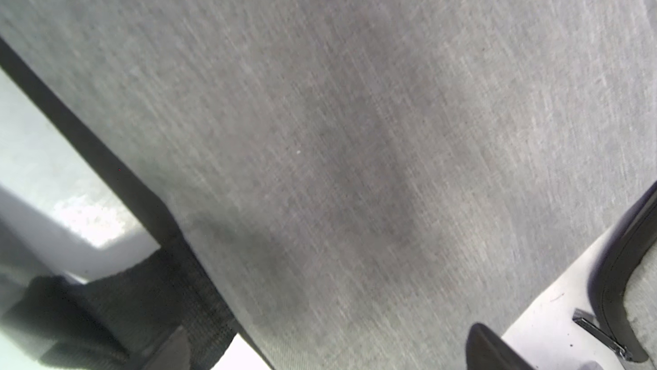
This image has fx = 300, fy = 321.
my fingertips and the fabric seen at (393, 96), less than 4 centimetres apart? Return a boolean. False
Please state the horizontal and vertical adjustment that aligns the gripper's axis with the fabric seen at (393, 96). 2.4 centimetres right, then 5.8 centimetres up
